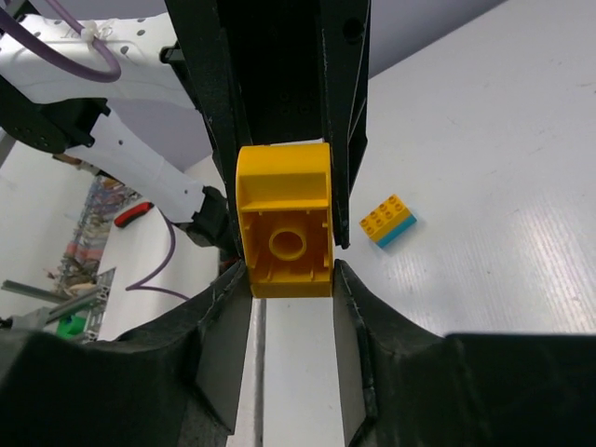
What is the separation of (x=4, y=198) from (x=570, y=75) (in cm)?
262.3

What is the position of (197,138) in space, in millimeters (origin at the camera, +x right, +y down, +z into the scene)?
(-256, -199, 871)

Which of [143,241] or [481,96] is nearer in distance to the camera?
[481,96]

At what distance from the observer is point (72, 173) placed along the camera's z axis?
2.42m

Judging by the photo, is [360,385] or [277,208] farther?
[277,208]

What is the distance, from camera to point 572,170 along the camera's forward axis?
0.41m

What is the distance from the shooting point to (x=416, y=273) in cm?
46.7

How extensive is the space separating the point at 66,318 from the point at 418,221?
3.233 feet

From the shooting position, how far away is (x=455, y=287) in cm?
43.0

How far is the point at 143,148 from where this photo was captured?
489 mm

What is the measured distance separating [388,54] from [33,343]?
769 mm

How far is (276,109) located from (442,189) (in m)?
0.38

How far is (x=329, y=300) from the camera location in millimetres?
525

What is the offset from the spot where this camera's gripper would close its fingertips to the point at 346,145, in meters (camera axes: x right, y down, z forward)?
(0.021, -0.047, -0.010)

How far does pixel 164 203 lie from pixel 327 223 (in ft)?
1.52

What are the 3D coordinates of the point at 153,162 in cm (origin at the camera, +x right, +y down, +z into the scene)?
(-20.9, -8.1, 50.0)

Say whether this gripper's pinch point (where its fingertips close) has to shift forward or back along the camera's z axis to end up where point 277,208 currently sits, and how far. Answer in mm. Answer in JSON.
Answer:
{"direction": "back", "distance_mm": 28}

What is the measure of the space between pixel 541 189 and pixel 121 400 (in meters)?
0.48

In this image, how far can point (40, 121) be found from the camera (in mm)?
376

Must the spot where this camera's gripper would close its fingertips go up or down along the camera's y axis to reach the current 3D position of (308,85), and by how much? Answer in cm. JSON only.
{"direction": "up", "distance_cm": 8.2}

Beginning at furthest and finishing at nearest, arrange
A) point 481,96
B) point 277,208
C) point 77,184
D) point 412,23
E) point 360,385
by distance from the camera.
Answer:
point 77,184 → point 412,23 → point 481,96 → point 277,208 → point 360,385

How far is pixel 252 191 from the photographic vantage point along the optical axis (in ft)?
0.41

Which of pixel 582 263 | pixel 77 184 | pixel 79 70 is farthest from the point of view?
pixel 77 184

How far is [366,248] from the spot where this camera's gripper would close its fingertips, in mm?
390

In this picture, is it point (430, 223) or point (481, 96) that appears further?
point (481, 96)

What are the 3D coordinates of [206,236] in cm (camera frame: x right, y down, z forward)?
(-16.1, 2.3, 59.6)

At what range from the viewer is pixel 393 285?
0.48 metres
